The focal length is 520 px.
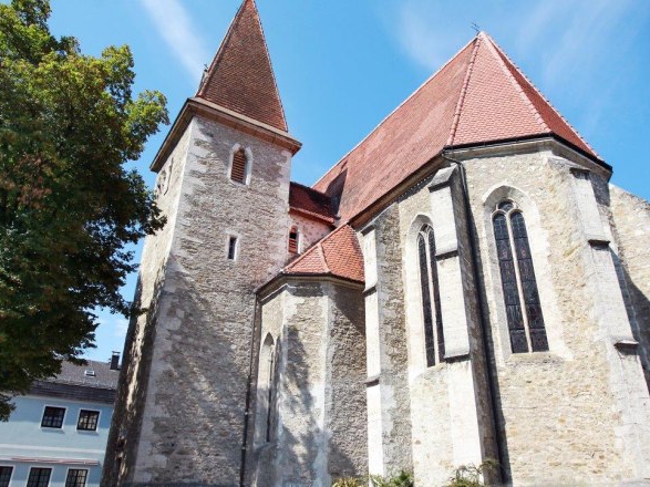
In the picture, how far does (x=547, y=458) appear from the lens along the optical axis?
8845mm

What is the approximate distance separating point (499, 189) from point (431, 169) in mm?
1710

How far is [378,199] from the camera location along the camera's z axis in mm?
13555

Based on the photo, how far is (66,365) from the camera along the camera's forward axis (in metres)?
28.3

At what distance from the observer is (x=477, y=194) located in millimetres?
11452

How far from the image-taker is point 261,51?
64.3ft

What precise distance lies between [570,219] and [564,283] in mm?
1281

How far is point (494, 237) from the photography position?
36.4ft

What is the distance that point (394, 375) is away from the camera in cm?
1089

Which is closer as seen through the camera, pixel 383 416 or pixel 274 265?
pixel 383 416

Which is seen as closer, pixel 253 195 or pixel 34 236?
pixel 34 236

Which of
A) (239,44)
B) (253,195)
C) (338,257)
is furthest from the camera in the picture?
(239,44)

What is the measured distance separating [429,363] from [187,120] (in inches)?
410

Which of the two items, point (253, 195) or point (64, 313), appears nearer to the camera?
point (64, 313)

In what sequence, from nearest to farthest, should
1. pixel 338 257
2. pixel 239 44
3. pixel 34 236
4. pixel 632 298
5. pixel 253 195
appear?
pixel 34 236
pixel 632 298
pixel 338 257
pixel 253 195
pixel 239 44

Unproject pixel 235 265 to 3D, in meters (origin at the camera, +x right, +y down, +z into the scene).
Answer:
(-2.47, 0.60, 14.48)

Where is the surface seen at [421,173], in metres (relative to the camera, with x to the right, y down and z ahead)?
(2.33, -1.69, 12.43)

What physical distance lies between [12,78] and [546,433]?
455 inches

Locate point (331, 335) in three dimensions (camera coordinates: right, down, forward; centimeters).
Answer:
(16, 211, 1189)

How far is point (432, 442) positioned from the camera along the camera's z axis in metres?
9.98

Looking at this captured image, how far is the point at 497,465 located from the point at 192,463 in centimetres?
682

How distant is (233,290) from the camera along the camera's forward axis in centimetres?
1406

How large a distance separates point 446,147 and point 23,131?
8381 mm
